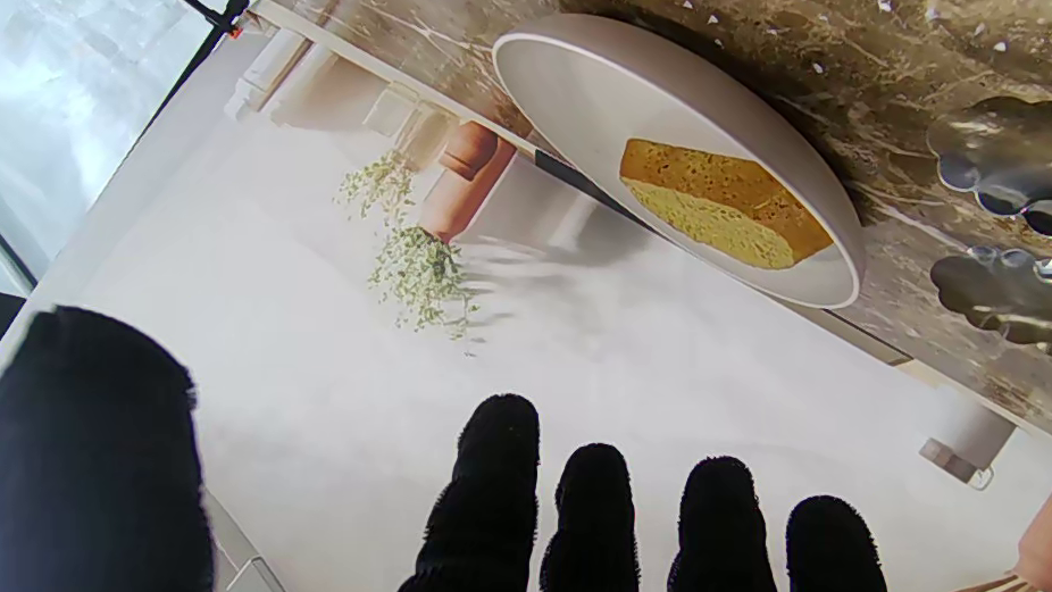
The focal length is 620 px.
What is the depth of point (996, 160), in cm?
21.8
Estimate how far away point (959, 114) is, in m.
0.211
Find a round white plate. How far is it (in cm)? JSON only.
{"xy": [594, 103], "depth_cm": 39.2}
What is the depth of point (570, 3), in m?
0.320
